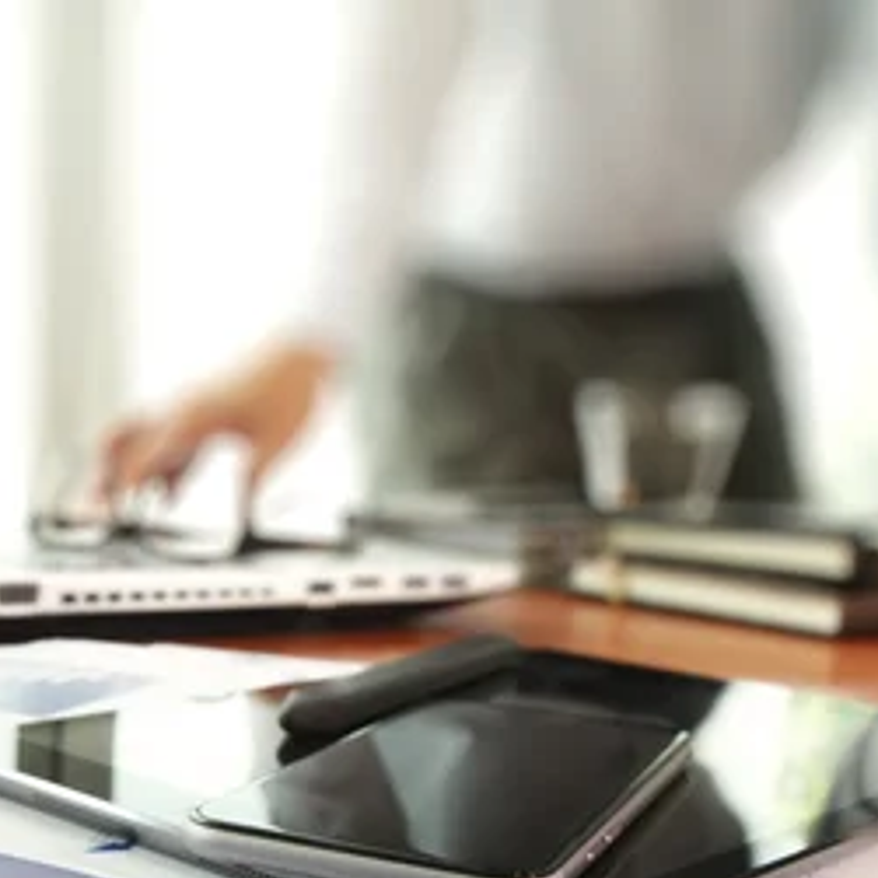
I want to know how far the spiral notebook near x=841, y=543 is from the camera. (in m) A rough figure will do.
Approx. 0.89 m

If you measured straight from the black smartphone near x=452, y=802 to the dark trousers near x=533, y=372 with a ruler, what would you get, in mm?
Approx. 1339 mm

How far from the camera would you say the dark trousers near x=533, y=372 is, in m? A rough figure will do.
Approx. 1.73 m

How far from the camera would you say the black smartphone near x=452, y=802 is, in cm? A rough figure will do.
Approx. 45 cm

